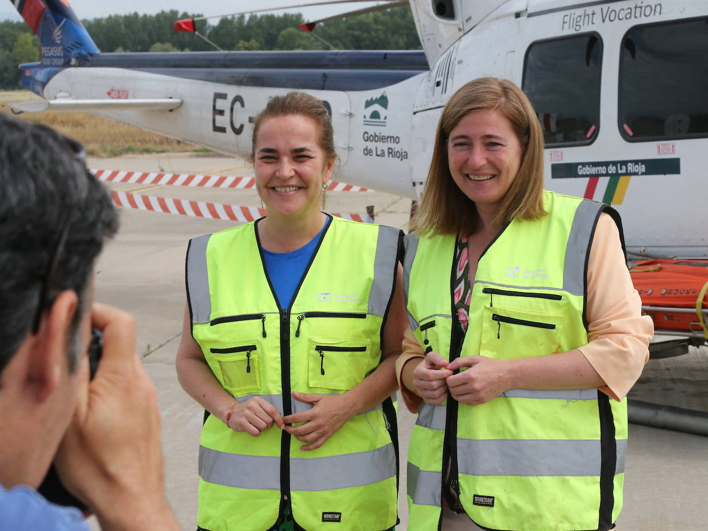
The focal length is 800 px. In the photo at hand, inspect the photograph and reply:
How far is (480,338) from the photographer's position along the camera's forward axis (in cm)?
207

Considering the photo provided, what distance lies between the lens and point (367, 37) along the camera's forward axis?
39.6 meters

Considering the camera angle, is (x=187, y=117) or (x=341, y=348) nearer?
(x=341, y=348)

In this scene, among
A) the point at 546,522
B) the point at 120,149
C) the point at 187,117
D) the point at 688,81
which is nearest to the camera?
the point at 546,522

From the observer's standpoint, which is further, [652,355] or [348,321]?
[652,355]

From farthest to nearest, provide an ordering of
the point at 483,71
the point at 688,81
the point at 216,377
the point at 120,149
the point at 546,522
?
the point at 120,149
the point at 483,71
the point at 688,81
the point at 216,377
the point at 546,522

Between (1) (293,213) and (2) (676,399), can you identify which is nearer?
(1) (293,213)

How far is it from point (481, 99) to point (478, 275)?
48 cm

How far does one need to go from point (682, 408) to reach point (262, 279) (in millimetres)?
3151

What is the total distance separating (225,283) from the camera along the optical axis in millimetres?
2273

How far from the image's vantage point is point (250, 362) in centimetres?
219

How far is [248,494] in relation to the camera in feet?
7.04

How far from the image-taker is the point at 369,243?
235cm

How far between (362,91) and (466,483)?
5254 mm

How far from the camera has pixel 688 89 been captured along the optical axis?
449 centimetres

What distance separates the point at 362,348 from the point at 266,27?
2646 inches

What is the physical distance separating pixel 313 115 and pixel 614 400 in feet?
3.79

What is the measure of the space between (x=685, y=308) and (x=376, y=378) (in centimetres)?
232

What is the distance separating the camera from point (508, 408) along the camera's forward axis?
2044 millimetres

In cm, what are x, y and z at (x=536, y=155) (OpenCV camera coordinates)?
(50, -30, 220)

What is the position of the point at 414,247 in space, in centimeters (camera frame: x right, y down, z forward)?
(18, -5, 233)

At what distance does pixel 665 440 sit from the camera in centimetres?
433

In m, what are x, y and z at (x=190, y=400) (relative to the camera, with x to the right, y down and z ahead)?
(-1.06, 0.87, 5.18)
